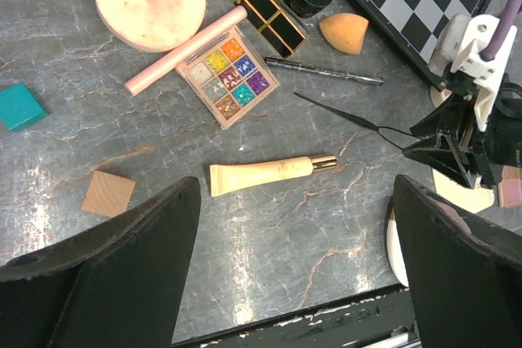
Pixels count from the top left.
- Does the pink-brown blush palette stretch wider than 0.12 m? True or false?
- False.
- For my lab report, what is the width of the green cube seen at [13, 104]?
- About 0.025 m.
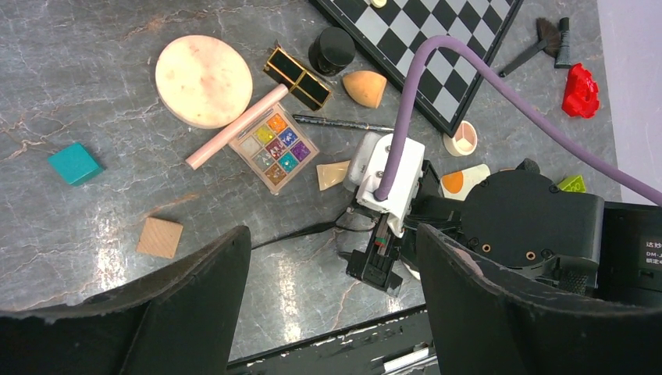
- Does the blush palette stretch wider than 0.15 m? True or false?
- False.
